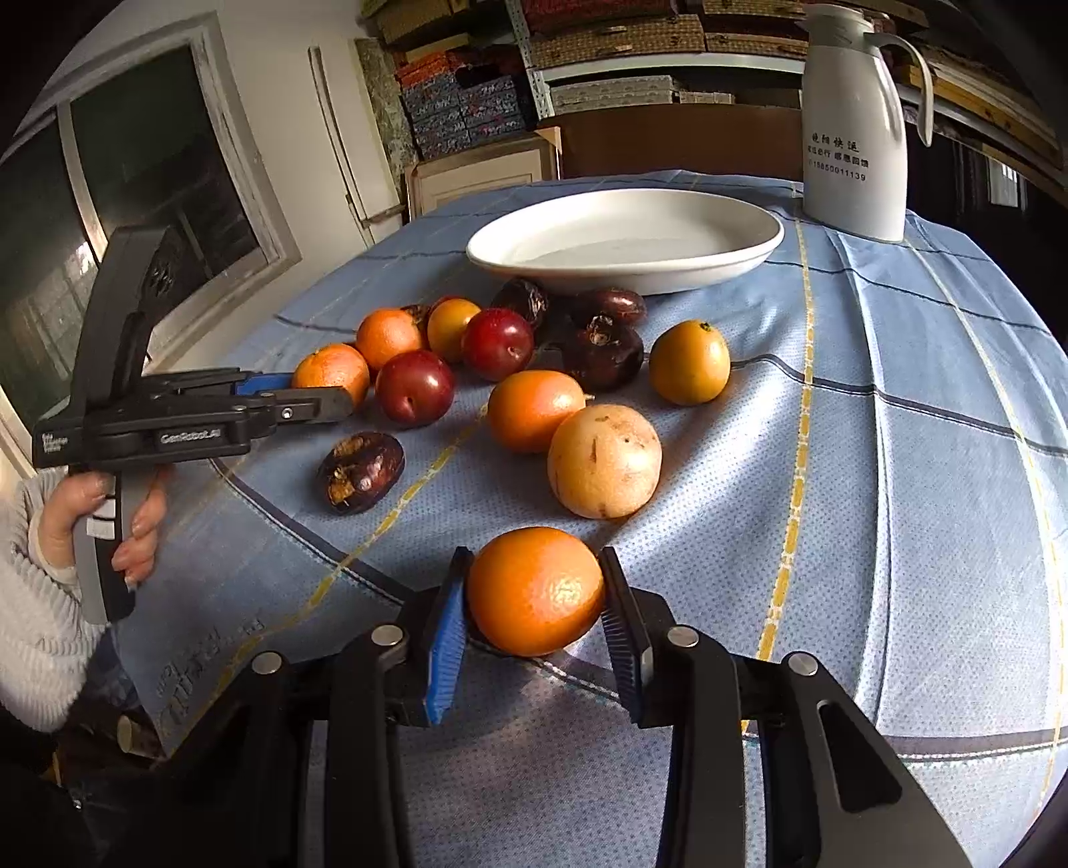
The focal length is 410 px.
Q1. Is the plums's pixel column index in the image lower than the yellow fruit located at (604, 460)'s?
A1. yes

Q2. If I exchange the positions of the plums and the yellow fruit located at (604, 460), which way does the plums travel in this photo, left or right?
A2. right

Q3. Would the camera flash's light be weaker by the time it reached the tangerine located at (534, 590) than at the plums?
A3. no

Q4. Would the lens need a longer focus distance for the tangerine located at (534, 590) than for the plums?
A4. no

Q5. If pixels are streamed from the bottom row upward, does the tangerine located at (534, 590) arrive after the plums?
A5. no

